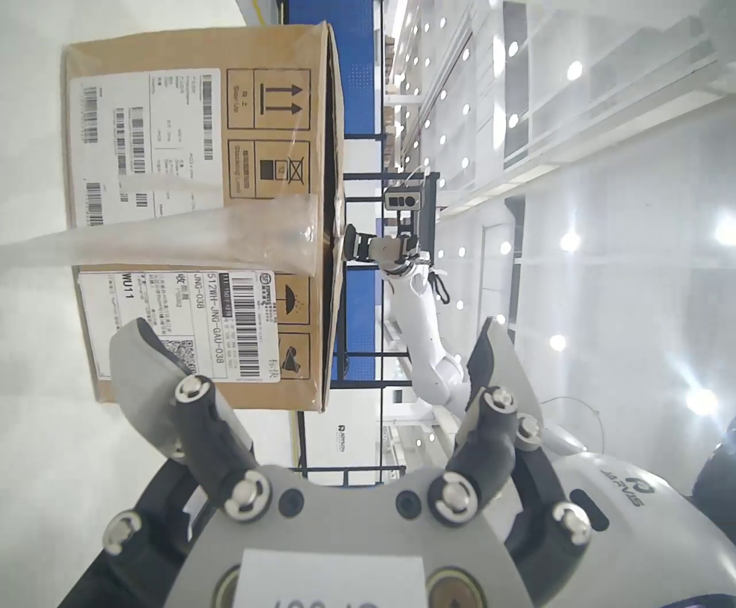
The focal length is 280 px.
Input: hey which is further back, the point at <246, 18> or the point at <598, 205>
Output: I think the point at <598, 205>.
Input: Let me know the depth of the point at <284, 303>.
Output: Somewhere near 17.5 cm.
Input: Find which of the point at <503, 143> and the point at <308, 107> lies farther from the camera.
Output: Probably the point at <503, 143>.
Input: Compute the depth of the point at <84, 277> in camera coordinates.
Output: The camera is 16.7 cm from the point at <84, 277>.
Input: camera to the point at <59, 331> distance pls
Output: I'd estimate 15.6 cm.
